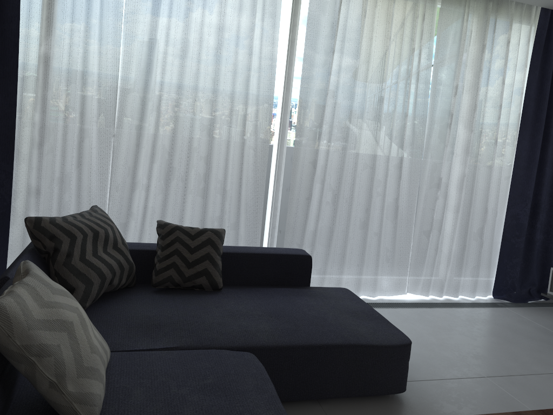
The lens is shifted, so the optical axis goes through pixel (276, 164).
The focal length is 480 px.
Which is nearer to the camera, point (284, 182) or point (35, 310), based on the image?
point (35, 310)

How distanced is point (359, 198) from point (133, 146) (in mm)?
1782

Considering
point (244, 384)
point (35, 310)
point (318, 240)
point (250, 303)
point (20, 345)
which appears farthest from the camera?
point (318, 240)

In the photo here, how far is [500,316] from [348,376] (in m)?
2.09

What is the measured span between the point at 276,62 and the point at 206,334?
2.11 metres

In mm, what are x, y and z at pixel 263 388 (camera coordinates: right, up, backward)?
(-47, -830, -1770)

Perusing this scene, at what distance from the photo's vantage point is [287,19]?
3.66 m

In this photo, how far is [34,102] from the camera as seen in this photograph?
3.16 meters

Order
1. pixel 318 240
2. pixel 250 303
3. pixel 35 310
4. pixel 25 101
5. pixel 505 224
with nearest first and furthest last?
pixel 35 310 → pixel 250 303 → pixel 25 101 → pixel 318 240 → pixel 505 224

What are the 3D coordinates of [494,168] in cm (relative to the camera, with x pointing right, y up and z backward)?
(190, -3, -416)

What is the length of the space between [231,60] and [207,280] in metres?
1.62

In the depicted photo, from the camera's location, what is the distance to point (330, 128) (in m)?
3.66

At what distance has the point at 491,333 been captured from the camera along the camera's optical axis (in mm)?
3395

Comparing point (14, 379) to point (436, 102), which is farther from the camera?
point (436, 102)

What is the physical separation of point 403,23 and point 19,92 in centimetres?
282

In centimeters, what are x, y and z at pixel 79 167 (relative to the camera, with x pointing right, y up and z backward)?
(-132, -2, -320)

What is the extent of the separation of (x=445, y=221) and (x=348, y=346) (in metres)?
2.17

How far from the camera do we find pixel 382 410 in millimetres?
2248

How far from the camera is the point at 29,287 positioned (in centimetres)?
150

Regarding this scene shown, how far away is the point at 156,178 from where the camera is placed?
3421 millimetres

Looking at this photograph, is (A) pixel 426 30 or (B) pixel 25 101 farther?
(A) pixel 426 30

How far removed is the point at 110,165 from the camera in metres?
3.29

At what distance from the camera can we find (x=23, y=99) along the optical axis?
3.10 m
